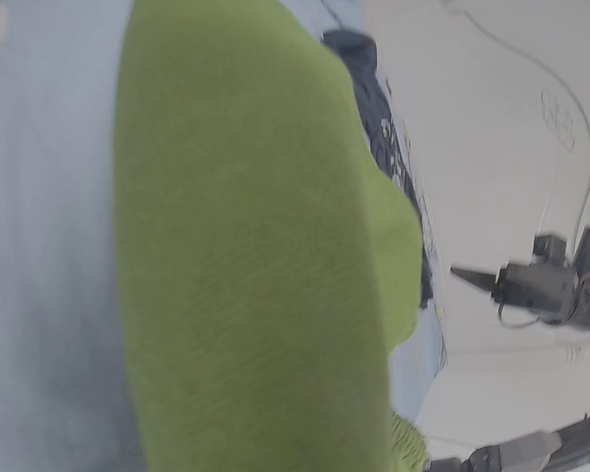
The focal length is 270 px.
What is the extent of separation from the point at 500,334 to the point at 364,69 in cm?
79.3

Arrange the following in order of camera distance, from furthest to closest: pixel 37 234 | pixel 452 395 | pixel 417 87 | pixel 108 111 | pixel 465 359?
pixel 417 87 > pixel 465 359 > pixel 452 395 > pixel 108 111 > pixel 37 234

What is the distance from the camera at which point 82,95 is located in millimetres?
98

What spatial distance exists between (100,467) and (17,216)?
10.2 centimetres

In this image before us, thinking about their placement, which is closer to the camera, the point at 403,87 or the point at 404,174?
the point at 404,174

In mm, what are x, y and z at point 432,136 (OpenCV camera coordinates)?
(490, -365, 916)

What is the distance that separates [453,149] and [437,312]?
0.544 m

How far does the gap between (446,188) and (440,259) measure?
234 mm

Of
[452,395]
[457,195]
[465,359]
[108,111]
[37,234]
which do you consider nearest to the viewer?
[37,234]

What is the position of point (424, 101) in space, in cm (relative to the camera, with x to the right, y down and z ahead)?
(48.4, -51.3, 94.8)

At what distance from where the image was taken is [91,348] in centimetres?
7.8

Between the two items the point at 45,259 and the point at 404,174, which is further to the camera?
the point at 404,174

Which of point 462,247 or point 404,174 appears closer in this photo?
point 404,174

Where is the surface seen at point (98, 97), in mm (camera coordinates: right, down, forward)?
(-90, -72, 105)

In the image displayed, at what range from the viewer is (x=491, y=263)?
0.743 m

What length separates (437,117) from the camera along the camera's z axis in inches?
35.80

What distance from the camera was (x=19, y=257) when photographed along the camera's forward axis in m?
0.065

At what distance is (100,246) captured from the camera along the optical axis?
9.2 centimetres

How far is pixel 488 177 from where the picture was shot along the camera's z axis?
784 mm

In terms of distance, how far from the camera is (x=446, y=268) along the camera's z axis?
2.716 feet

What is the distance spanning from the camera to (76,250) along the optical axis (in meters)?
0.084

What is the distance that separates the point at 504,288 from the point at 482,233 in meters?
0.603
